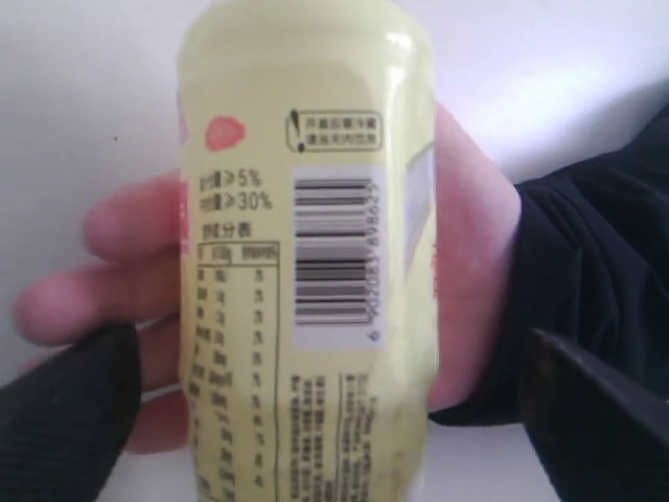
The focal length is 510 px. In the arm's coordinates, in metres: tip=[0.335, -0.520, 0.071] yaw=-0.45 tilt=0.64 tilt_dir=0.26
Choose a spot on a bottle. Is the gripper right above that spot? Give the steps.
Bottle: at (309, 356)
Spot straight below the gripper: (339, 364)
Error right in the picture ≈ -0.020 m
Error up in the picture ≈ 0.008 m
Picture right, in the arm's axes = (cos(yaw), sin(yaw)) = (cos(-0.45), sin(-0.45)) = (0.900, -0.435)
Picture up, in the arm's axes = (-sin(yaw), cos(yaw)) = (0.435, 0.900)
Move = error right * picture right + error up * picture up = -0.020 * (0.900, -0.435) + 0.008 * (0.435, 0.900) = (-0.015, 0.016) m
Target = tip + move = (0.335, -0.520) + (-0.015, 0.016) = (0.320, -0.504) m
Length of the move = sqrt((-0.015)^2 + 0.016^2) = 0.022 m
Lined up (within 0.02 m)? 0.022 >= 0.02, so no
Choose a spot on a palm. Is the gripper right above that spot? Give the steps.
Palm: at (131, 229)
Spot straight below the gripper: (339, 364)
Error right in the picture ≈ -0.042 m
Error up in the picture ≈ 0.032 m
Picture right, in the arm's axes = (cos(yaw), sin(yaw)) = (cos(-0.45), sin(-0.45)) = (0.900, -0.435)
Picture up, in the arm's axes = (-sin(yaw), cos(yaw)) = (0.435, 0.900)
Move = error right * picture right + error up * picture up = -0.042 * (0.900, -0.435) + 0.032 * (0.435, 0.900) = (-0.024, 0.047) m
Target = tip + move = (0.335, -0.520) + (-0.024, 0.047) = (0.311, -0.473) m
Length of the move = sqrt((-0.024)^2 + 0.047^2) = 0.053 m
Lined up (within 0.02 m)? 0.053 >= 0.02, so no
